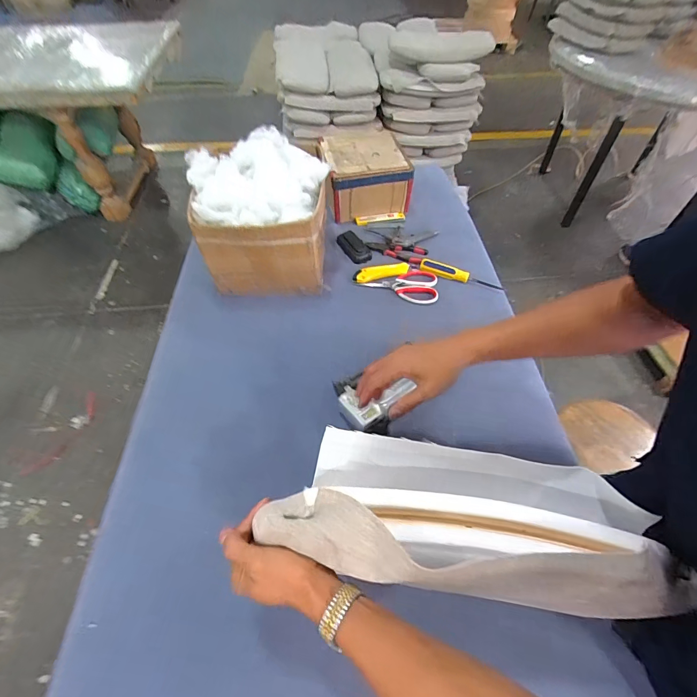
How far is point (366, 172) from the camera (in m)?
0.927
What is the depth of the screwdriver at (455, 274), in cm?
84.5
